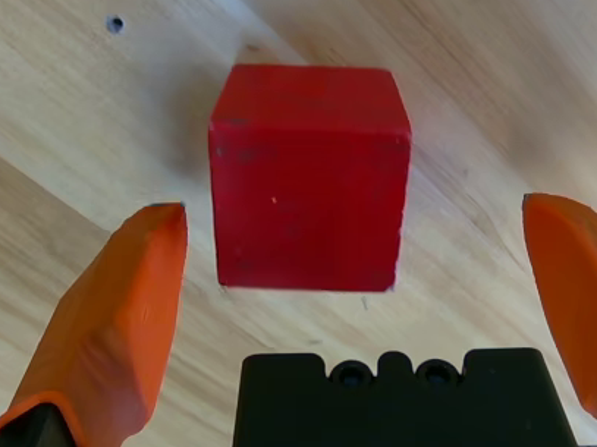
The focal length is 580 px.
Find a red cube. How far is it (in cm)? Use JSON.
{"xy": [310, 178], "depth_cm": 11.6}
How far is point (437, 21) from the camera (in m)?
0.14
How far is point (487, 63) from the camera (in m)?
0.15
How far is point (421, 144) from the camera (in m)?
0.16
